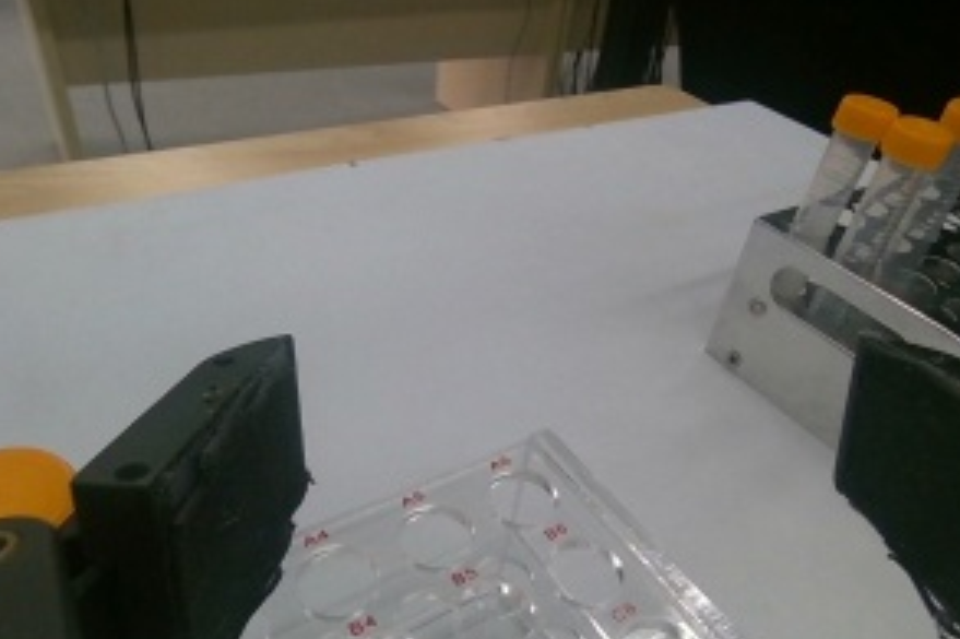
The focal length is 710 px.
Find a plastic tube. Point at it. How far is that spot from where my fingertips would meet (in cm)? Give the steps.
Where the fingertips would meet: at (557, 414), depth ≈ 11.4 cm
Plastic tube: at (863, 119), depth ≈ 26.2 cm
Ahead = object depth - fingertip depth = 26.2 - 11.4 = 14.8 cm
Right of the fingertips ≈ 12.6 cm
Down from the fingertips ≈ -9.9 cm
Total distance = √(ahead² + right² + down²) = √(14.8² + 12.6² + (-9.9)²) = 21.8 cm
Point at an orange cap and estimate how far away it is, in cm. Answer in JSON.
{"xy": [14, 483], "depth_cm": 9.7}
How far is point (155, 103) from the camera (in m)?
2.077
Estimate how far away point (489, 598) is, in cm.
15.3
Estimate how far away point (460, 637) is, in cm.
14.6
